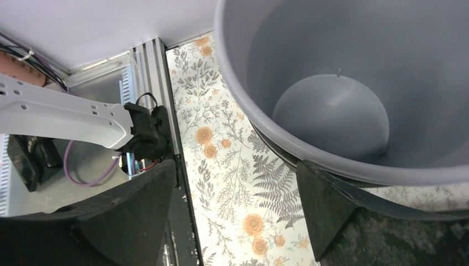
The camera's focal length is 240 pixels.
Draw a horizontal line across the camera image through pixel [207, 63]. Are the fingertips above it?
No.
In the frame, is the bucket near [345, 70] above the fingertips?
Yes.
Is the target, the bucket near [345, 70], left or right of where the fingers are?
Right.
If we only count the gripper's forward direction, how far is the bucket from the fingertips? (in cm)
26.8 centimeters.
